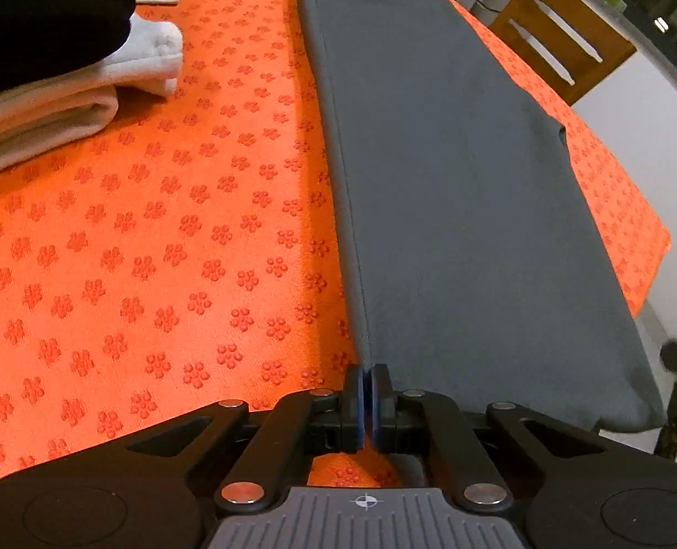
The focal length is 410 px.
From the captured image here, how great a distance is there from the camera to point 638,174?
142.6 centimetres

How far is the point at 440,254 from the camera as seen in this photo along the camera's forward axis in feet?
0.74

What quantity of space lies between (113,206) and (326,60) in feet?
0.61

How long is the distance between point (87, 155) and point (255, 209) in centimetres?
10.5

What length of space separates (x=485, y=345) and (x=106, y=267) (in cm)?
19.4

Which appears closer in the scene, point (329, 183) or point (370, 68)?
point (329, 183)

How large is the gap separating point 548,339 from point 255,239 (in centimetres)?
17.8

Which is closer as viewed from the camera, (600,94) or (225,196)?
(225,196)

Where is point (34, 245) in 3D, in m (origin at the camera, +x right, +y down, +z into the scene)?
(-0.149, -0.014, 0.162)

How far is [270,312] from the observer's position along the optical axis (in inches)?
7.56

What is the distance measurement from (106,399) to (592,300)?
0.977 ft

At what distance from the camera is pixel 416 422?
0.10 m

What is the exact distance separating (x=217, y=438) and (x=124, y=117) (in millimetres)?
217

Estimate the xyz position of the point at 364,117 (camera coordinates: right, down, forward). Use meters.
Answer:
(0.016, -0.105, 0.264)

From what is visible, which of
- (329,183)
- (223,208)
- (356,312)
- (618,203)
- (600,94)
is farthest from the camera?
(600,94)

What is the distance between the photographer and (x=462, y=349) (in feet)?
0.66

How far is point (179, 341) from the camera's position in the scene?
0.17 m

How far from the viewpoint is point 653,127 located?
129.4 cm

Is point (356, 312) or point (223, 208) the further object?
point (223, 208)

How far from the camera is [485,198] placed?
0.867 ft

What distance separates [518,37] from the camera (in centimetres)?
102.6

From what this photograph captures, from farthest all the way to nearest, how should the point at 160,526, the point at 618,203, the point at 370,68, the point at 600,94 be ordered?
1. the point at 600,94
2. the point at 618,203
3. the point at 370,68
4. the point at 160,526

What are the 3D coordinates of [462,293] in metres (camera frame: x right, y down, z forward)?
(0.068, 0.010, 0.220)
